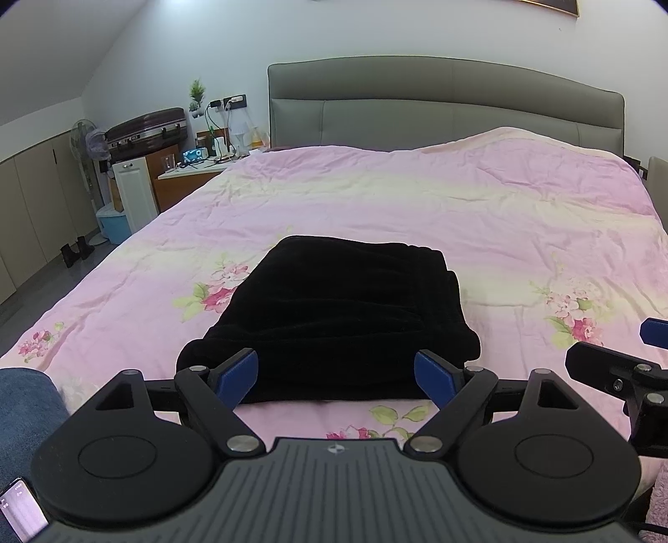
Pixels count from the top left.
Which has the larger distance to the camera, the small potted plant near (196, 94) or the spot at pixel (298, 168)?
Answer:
The small potted plant near (196, 94) is further away.
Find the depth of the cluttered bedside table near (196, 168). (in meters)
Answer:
1.604 meters or so.
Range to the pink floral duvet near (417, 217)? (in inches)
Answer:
That's 28.1 inches.
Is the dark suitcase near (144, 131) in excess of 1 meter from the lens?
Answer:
yes
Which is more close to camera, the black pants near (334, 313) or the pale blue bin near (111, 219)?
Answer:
That's the black pants.
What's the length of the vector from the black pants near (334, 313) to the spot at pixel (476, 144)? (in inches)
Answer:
That's roughly 44.8 inches.
